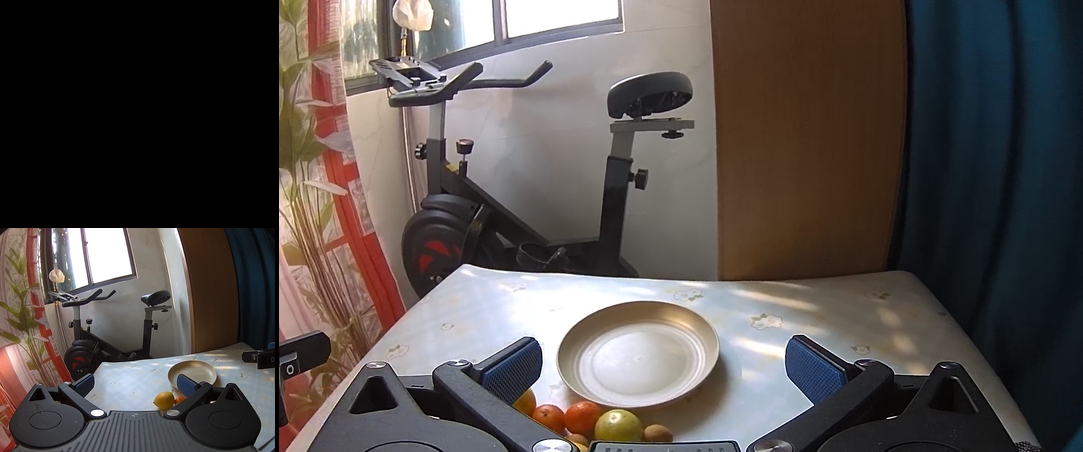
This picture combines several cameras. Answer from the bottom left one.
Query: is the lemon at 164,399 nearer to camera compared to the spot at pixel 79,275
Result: Yes
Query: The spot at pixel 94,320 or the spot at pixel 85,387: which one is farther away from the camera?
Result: The spot at pixel 94,320
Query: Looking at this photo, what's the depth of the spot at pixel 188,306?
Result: 669 mm
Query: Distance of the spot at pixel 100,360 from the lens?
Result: 1059 mm
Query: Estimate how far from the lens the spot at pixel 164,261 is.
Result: 979 mm
